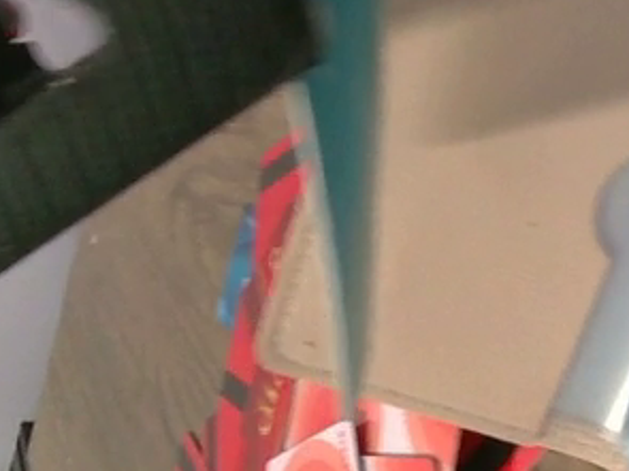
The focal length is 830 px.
Find the distance between the spot at pixel (x=291, y=135) and the camera. A rough figure will do.
=> 347 mm
Depth reading at the spot at pixel (x=82, y=244)? A rough figure will do.
=> 677 mm
How far away does the spot at pixel (x=418, y=11) sit from the point where this was shot? A rough figure will do.
=> 146 mm
Checking: how far is the spot at pixel (x=122, y=182) from my camera right now? A rough figure will do.
=> 73 mm
Depth check: is the spot at pixel (x=73, y=163) in front of the spot at pixel (x=233, y=467) from the camera's point of view? Yes or no?
=> yes
From the camera, how far is the spot at pixel (x=163, y=148)? A rough figure will do.
=> 72 mm
